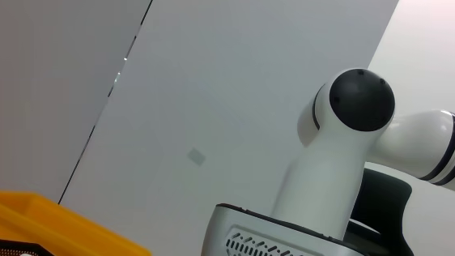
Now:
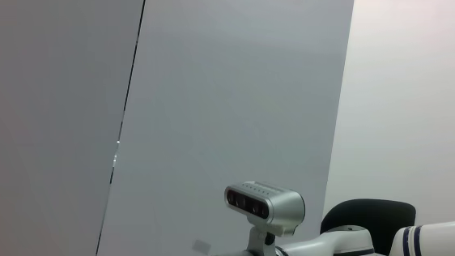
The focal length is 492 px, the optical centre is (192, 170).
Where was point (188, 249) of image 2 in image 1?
[183, 154]
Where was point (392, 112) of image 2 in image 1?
[417, 92]
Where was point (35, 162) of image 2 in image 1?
[50, 11]
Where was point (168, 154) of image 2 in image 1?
[188, 53]
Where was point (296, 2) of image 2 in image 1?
out of view
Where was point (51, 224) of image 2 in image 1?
[52, 85]
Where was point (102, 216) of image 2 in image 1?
[105, 99]
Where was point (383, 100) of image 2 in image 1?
[412, 79]
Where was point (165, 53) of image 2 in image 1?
out of view
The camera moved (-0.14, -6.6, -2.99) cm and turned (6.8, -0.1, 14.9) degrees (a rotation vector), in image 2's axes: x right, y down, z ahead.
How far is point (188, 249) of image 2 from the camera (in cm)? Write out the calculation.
In image 1: (183, 154)
Lens distortion: small
Without the rotation = (183, 154) rotated by (-6.8, 0.1, -14.9) degrees = (188, 215)
Disparity in y = 215 - 249 = -34 px
Pixels from centre = 215 - 170 = 45 px
Depth = (focal length * move down - pixels from centre * move ahead) / disparity = (492 * (-6.6) - 45 * (-2.99)) / (-34) = (-3247.2 - (-134.55)) / (-34) = -3112.65 / (-34) = 91.5 cm
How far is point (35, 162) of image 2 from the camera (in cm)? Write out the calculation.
In image 1: (50, 11)
Lens distortion: small
Without the rotation = (50, 11) rotated by (-6.8, 0.1, -14.9) degrees = (27, 113)
Disparity in y = 113 - 162 = -49 px
Pixels from centre = 113 - 170 = -57 px
Depth = (focal length * move down - pixels from centre * move ahead) / disparity = (492 * (-6.6) - (-57) * (-2.99)) / (-49) = (-3247.2 - 170.43) / (-49) = -3417.63 / (-49) = 69.7 cm
